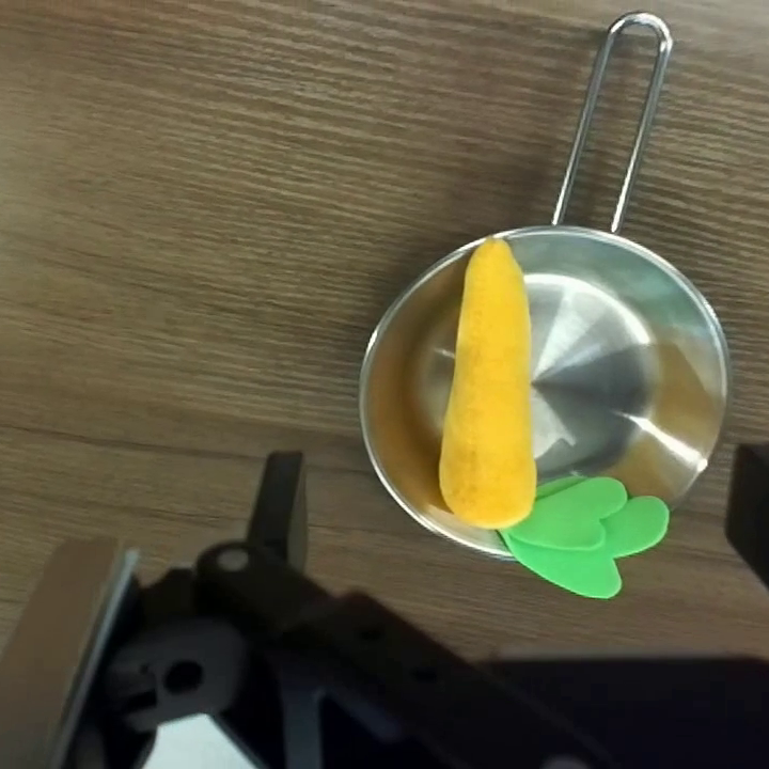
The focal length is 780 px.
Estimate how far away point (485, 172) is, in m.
0.296
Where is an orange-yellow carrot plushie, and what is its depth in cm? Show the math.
Position in the image: (487, 468)
Opposite edges: (487, 239), (487, 528)
Span in the image = 528 - 239 = 289 px
Real span ~ 10.0 cm
Depth = focal length * real span / span in the image = 780 * 10.0 / 289 = 27.0 cm
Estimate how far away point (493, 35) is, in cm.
27.5
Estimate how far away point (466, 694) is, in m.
0.082
